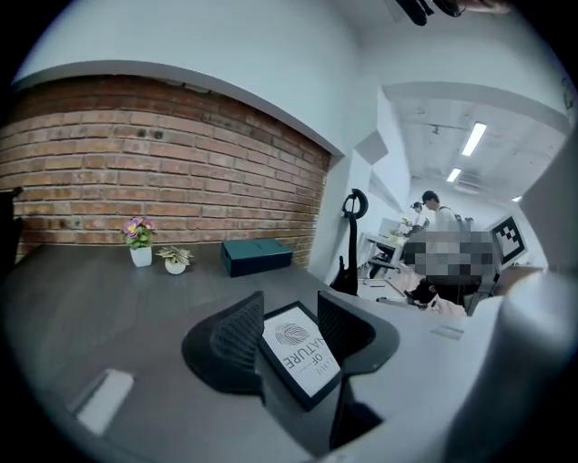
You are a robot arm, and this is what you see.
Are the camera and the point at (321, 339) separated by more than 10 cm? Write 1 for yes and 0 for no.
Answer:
1
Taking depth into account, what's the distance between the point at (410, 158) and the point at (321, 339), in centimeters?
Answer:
Estimated: 474.0 cm.
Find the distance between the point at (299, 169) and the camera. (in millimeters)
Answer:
I'd estimate 821 mm.
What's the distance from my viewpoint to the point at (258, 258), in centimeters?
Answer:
It's roughly 44.1 cm from the lens.
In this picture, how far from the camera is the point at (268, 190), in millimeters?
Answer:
About 729 mm from the camera.
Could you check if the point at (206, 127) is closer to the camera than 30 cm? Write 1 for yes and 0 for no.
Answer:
0
